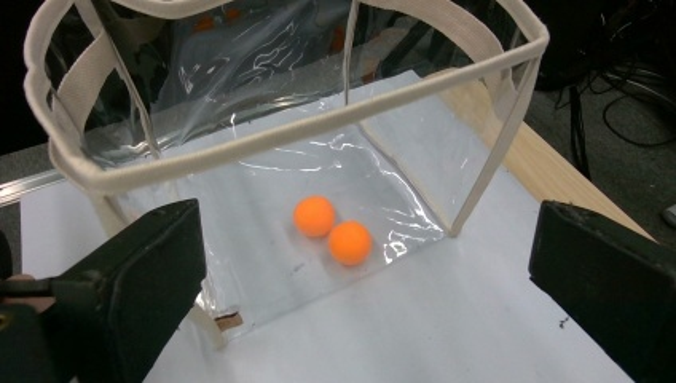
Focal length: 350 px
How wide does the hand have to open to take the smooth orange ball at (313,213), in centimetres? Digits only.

4.0

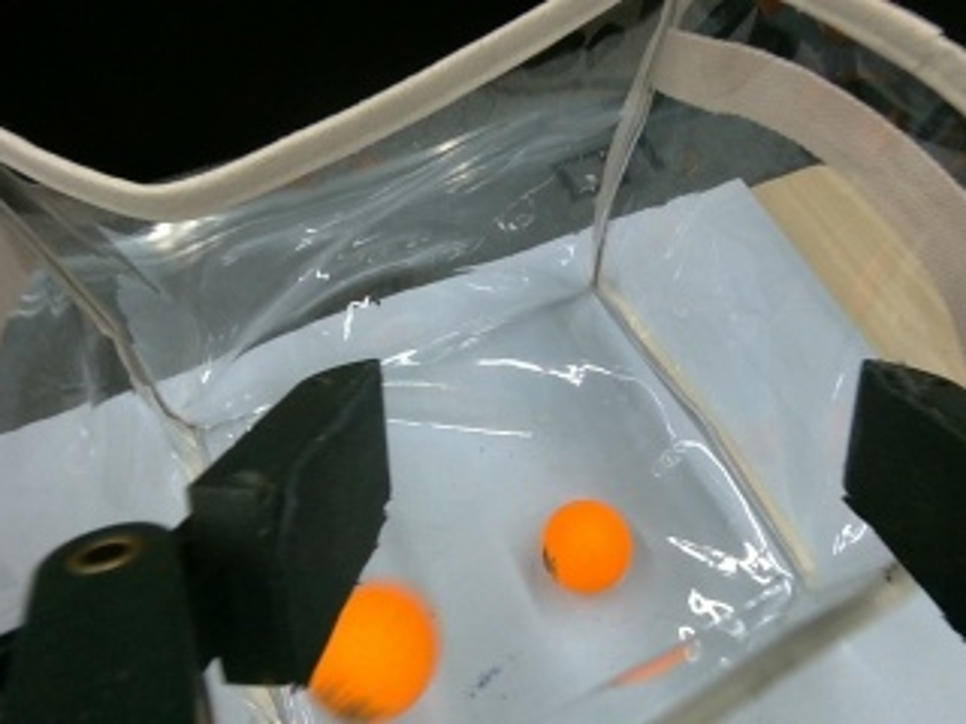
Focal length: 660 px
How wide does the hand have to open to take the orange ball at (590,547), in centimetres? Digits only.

4.0

